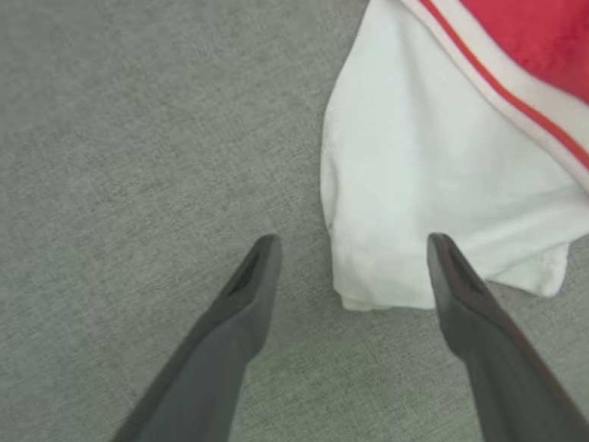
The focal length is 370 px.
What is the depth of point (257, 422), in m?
0.152
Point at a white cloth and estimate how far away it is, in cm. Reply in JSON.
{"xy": [432, 168], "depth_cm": 14.6}
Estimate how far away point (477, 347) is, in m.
0.073
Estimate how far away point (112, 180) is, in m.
0.146
